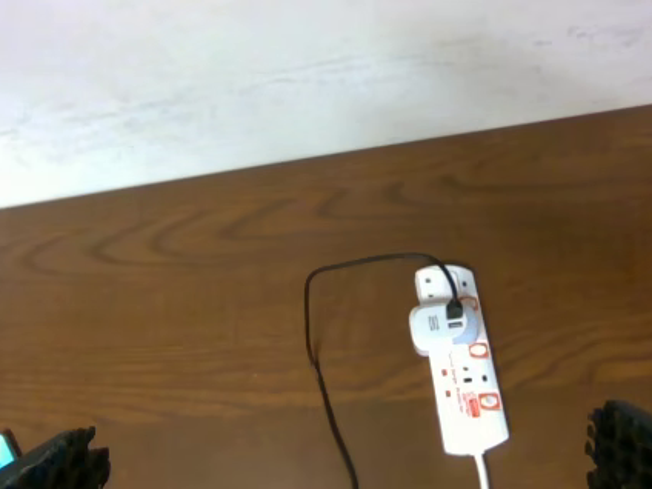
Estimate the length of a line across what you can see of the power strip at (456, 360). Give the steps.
Actual span ≈ 20.6 cm
Edges: (433, 267), (479, 454)
Apparent span = √((479 - 433)² + (454 - 267)²) = 193 px
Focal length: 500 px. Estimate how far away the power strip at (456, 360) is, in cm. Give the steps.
Distance from the camera = focal length × actual span / apparent span = 500 × 20.6 / 193 = 53.4 cm
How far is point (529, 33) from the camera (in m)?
0.544
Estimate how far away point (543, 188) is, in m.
0.626
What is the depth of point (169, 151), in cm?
69.2
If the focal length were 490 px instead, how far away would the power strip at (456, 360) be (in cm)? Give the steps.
Distance from the camera = focal length × actual span / apparent span = 490 × 20.6 / 193 = 52.3 cm
